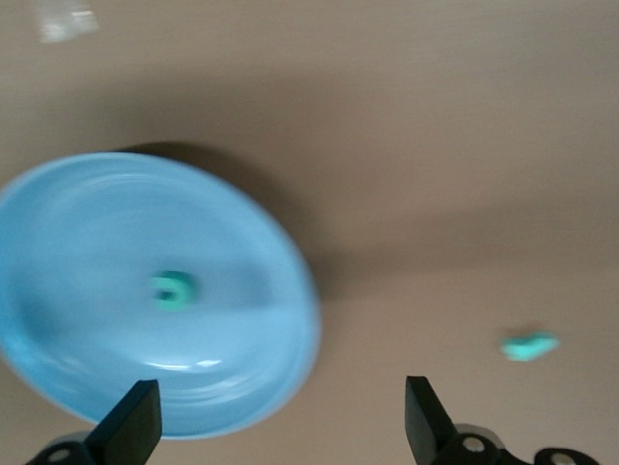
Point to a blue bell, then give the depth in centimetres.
No blue bell in view, so I can't say.
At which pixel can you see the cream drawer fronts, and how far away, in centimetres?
I can't tell, because I don't see any cream drawer fronts.
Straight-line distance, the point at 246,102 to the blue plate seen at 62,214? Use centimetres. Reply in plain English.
The distance is about 12.4 centimetres.
